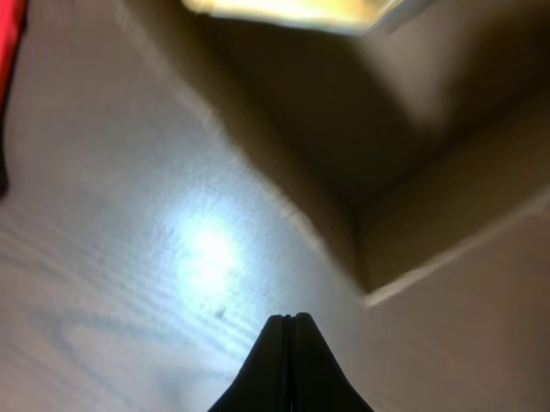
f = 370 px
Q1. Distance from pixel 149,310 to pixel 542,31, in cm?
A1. ~28.1 cm

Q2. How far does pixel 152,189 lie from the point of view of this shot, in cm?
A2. ~23.3 cm

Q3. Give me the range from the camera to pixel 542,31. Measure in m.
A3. ~0.176 m

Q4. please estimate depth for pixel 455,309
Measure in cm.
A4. ~22.1 cm

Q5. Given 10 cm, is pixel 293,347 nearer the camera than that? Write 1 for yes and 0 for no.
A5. 1

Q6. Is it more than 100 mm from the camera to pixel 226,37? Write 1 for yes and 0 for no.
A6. 1

